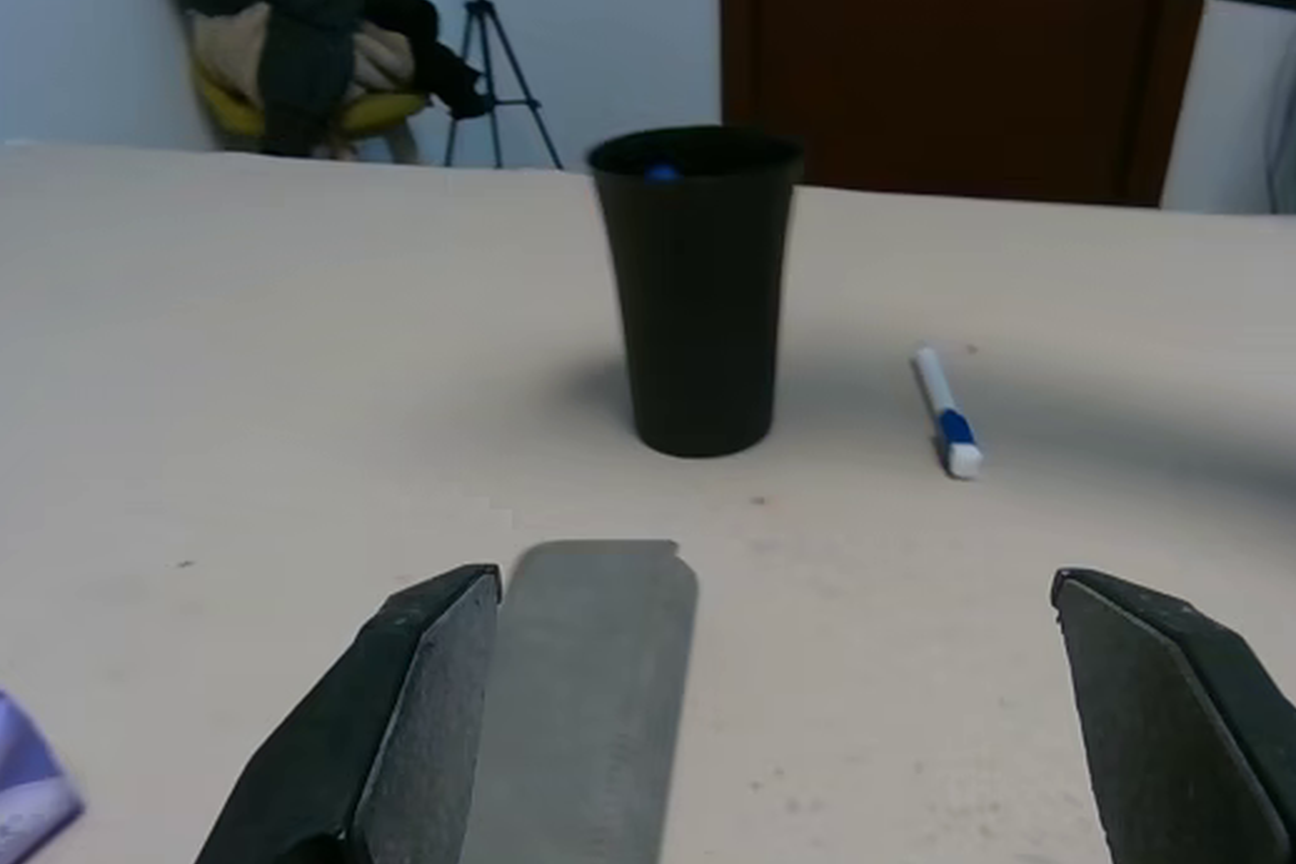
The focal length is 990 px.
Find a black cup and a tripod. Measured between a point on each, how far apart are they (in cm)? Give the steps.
Black cup: pixel (692, 196), depth ≈ 33.1 cm
Tripod: pixel (480, 13), depth ≈ 222.7 cm
Gap in the image plane ≈ 110.8 cm
Depth gap = 222.7 - 33.1 = 189.6 cm
Straight-line distance = sqrt(gap in the image plane^2 + depth gap^2) = sqrt(110.8^2 + 189.6^2) = 219.6 cm
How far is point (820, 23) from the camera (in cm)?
203.0
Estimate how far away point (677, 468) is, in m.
0.394
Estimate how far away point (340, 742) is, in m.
0.083
